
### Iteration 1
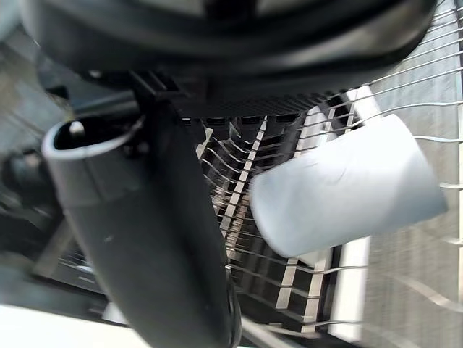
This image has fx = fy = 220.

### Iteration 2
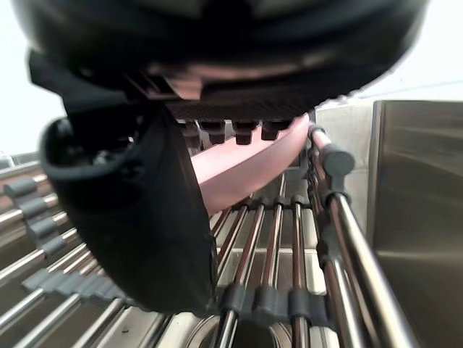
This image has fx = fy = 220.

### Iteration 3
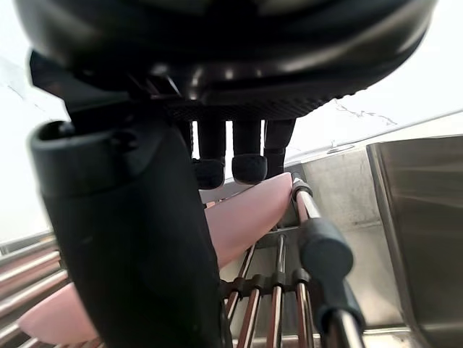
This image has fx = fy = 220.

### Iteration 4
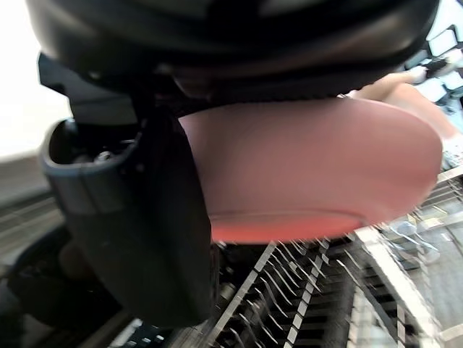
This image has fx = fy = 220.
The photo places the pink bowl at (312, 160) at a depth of 3 inches.
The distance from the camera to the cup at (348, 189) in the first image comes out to 5 inches.
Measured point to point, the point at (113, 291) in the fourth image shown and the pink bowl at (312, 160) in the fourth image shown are 3 inches apart.
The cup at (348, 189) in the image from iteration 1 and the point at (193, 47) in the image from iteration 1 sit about 5 inches from each other.
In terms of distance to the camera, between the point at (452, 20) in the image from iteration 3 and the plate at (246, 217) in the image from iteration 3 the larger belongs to the point at (452, 20) in the image from iteration 3.
